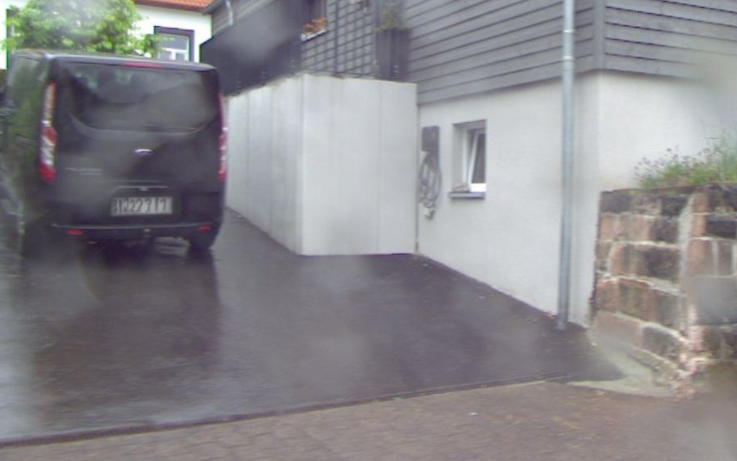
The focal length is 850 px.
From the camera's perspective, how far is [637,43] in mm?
7208

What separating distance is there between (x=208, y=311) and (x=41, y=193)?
6.14ft

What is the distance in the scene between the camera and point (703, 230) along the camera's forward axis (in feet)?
19.2

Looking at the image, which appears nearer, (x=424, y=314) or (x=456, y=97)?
(x=456, y=97)

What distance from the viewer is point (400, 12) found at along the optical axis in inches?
398

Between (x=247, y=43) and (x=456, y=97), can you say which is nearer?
(x=456, y=97)

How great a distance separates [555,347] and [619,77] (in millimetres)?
2303

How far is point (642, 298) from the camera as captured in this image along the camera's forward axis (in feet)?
20.7

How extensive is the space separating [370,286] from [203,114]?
278 centimetres

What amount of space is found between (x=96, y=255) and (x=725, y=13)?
6207 mm

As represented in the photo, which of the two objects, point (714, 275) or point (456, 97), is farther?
point (456, 97)

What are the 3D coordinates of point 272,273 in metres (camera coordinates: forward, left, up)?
(10.18, 1.12, -0.48)

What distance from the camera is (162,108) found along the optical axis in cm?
847

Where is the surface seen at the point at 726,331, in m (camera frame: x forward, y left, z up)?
(5.73, -2.47, -0.67)

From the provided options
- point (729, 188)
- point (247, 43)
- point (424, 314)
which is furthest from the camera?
point (247, 43)

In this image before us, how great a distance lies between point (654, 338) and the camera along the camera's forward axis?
606 cm

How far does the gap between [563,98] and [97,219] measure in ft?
14.5

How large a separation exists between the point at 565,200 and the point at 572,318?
102 centimetres

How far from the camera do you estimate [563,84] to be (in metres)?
7.18

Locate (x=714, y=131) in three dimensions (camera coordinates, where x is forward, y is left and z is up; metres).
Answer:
(7.34, -3.07, 0.84)

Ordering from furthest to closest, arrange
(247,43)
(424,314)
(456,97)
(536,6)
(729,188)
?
(247,43)
(424,314)
(456,97)
(536,6)
(729,188)

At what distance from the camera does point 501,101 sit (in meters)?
8.33

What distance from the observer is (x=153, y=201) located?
8429mm
